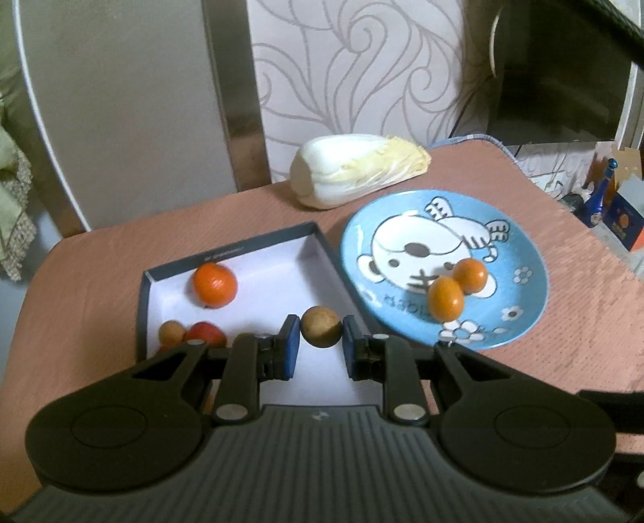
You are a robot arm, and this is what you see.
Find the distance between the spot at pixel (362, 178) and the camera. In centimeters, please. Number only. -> 33.8
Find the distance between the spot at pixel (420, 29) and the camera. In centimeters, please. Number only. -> 41.8
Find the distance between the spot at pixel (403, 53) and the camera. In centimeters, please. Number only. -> 44.7
